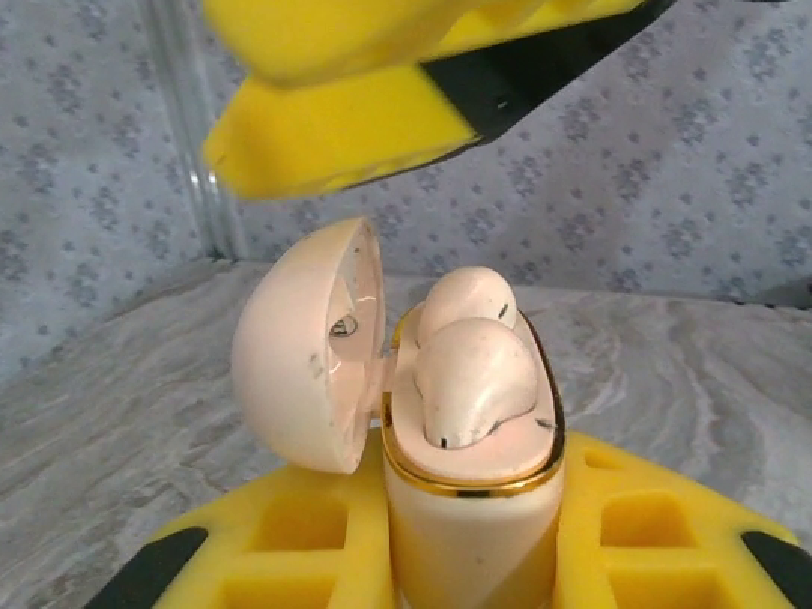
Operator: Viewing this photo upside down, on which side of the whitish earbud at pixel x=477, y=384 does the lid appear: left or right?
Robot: right
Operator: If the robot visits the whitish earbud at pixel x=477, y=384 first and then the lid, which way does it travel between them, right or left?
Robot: left
